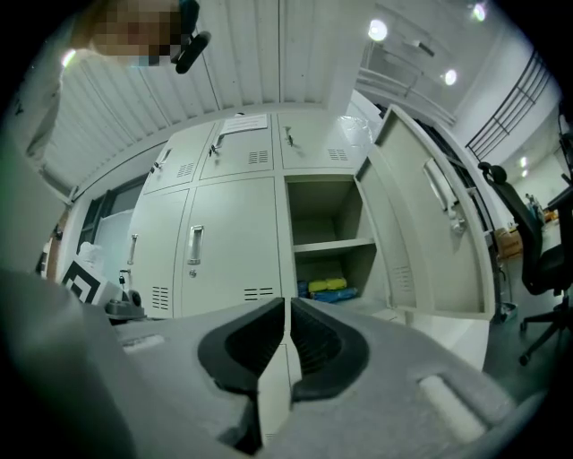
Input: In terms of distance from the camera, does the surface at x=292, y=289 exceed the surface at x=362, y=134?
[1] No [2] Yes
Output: 1
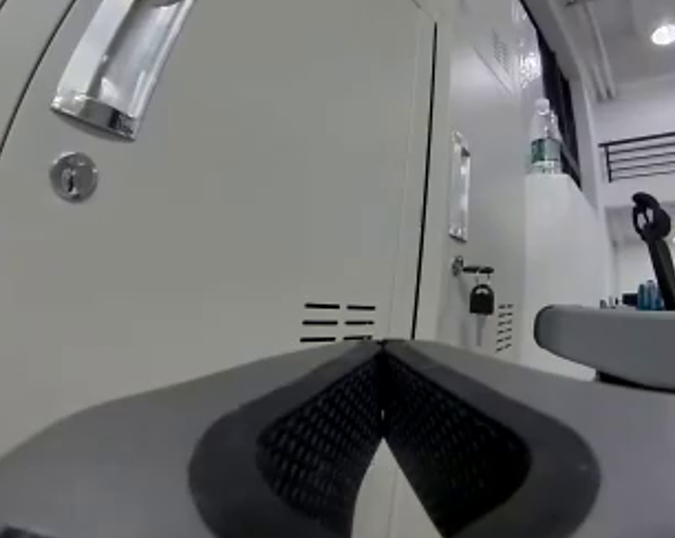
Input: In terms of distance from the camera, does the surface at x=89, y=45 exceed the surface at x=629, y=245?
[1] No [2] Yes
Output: 1
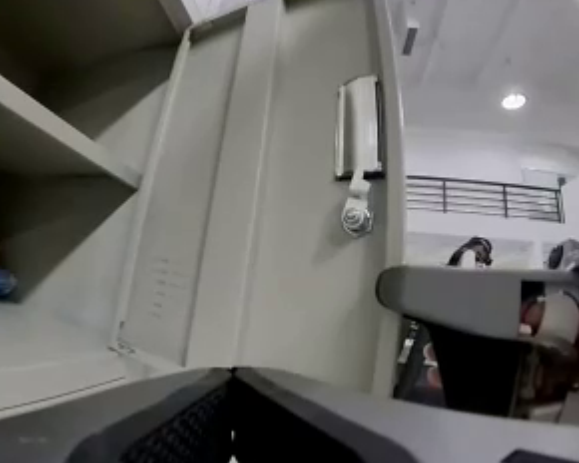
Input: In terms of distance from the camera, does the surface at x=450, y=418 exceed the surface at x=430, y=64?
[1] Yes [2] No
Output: 2
